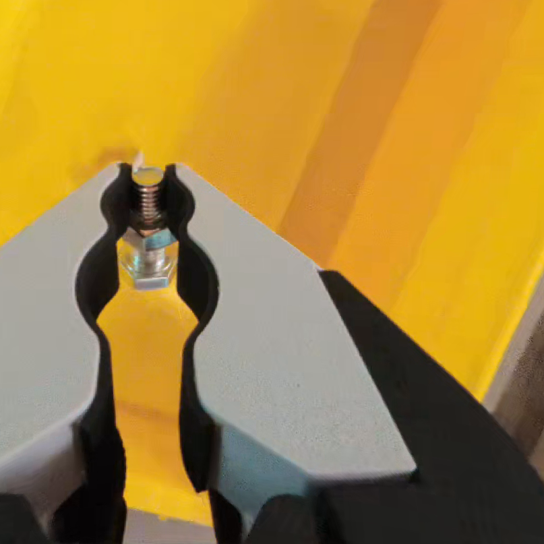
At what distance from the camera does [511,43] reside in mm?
246

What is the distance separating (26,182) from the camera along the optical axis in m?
0.229

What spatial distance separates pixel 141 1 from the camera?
0.750ft

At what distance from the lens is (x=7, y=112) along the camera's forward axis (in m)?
0.217

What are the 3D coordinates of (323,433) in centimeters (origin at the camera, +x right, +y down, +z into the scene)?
(0.5, 2.0, 7.4)

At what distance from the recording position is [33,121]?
0.223 metres

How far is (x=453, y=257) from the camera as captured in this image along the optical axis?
243 millimetres

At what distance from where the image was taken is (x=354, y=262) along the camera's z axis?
0.954 feet

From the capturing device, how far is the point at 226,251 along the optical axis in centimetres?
10.2

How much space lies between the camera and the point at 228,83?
25.6cm
